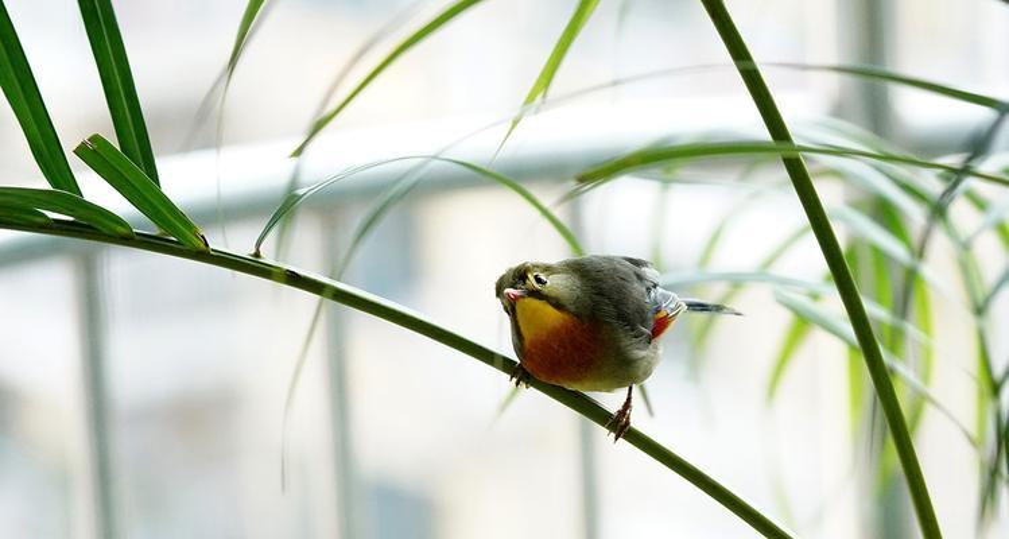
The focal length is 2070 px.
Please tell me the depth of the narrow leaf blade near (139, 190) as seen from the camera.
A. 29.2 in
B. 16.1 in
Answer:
A.
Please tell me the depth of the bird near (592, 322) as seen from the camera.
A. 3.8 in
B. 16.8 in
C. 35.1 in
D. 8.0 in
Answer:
C.
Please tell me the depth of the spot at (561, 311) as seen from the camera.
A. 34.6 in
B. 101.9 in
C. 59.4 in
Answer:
A.
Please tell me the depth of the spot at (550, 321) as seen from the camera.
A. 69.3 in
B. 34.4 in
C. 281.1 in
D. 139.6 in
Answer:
B.
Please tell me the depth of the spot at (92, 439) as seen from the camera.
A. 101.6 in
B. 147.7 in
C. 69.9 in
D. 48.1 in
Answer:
D.
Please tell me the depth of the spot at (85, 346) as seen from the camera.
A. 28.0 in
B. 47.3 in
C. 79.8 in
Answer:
B.
